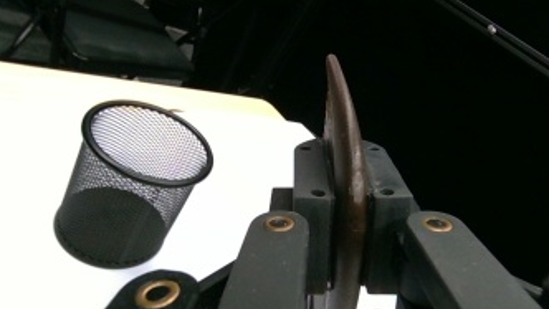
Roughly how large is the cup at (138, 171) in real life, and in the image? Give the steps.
Real size ~ 12.7 cm
Edge pixels: (111, 267), (157, 108)
Size in the image = sqrt((157 - 111)**2 + (267 - 108)**2) = 166 px
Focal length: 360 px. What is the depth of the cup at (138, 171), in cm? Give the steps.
Depth = focal length * real size / size in the image = 360 * 12.7 / 166 = 27.5 cm
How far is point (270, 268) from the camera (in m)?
0.063
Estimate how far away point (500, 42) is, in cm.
106.5
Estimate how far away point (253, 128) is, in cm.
57.5
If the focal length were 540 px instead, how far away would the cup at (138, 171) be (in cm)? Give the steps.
Depth = focal length * real size / size in the image = 540 * 12.7 / 166 = 41.3 cm
